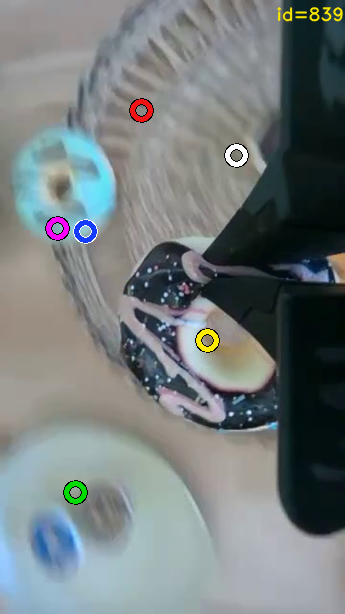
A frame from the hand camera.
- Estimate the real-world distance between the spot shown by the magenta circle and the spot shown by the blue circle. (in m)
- 0.020 metres
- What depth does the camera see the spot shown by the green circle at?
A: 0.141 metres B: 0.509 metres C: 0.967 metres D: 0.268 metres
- D: 0.268 metres
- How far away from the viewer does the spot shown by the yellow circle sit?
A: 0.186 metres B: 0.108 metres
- B: 0.108 metres
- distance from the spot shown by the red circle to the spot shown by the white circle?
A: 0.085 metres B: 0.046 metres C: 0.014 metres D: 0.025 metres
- A: 0.085 metres
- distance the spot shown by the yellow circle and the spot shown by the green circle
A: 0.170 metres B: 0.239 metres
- B: 0.239 metres
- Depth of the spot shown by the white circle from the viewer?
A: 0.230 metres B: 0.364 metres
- A: 0.230 metres
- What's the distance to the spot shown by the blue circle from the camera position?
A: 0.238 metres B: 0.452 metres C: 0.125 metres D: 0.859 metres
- A: 0.238 metres
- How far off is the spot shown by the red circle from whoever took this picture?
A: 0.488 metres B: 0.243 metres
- B: 0.243 metres
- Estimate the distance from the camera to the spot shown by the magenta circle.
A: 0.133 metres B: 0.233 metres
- B: 0.233 metres
